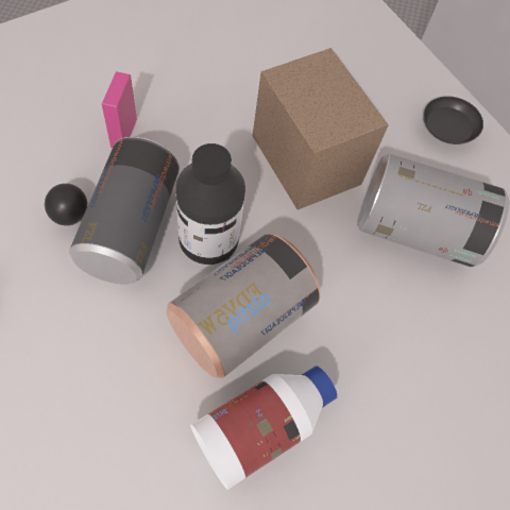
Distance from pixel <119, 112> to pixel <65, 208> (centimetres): 11 cm
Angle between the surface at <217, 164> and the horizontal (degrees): 0°
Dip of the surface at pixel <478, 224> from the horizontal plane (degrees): 35°
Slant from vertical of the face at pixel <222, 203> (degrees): 32°
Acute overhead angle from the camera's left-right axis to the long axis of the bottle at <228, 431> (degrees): 34°
